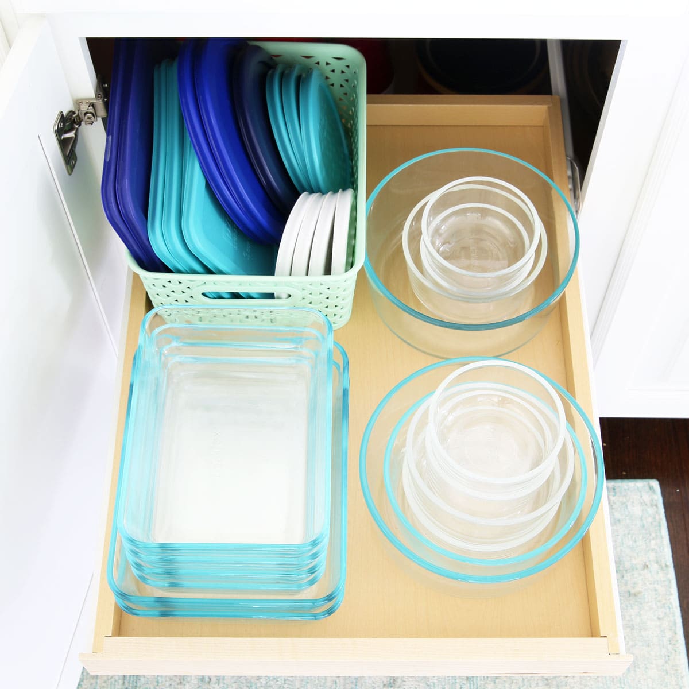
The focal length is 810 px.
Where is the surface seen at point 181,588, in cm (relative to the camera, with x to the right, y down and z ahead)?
(-14, 21, 69)

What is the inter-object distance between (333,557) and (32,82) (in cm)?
49

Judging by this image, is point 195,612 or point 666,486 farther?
point 666,486

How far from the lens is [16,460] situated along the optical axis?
0.74 metres

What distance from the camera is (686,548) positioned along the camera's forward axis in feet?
4.40

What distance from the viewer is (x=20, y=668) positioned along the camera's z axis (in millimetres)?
856

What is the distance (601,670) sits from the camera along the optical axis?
2.30ft

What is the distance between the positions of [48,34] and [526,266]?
0.49 metres

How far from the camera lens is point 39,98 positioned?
2.32 feet

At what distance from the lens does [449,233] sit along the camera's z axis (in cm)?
86

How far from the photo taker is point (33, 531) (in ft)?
2.67

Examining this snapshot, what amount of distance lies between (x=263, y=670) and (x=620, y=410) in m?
0.75

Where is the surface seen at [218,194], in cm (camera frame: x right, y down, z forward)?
(-12, -14, 76)

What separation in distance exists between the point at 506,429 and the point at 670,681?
0.73 meters

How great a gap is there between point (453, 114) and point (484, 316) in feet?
0.92

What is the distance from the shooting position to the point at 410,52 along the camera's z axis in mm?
1174

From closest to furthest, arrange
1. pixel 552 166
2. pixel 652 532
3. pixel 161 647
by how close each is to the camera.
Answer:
pixel 161 647 → pixel 552 166 → pixel 652 532

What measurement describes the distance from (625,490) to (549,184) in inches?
27.6

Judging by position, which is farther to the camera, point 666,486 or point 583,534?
point 666,486

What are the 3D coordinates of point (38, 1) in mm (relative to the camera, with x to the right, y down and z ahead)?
(-257, -287, 677)

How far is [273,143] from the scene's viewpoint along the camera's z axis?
835 millimetres

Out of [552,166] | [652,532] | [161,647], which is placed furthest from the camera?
[652,532]

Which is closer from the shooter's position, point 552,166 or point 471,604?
point 471,604
